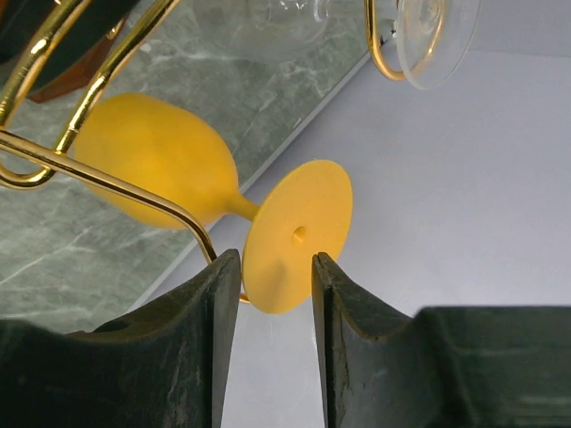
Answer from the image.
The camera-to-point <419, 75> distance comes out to 18 cm.
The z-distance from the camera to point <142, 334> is 7 cm.
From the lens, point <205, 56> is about 39 cm away.
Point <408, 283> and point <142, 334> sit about 34 cm from each other.
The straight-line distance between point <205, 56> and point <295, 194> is 29 cm.
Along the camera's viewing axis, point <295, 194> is 16 cm out.
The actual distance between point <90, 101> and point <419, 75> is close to 15 cm.
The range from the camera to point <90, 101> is 10 cm.
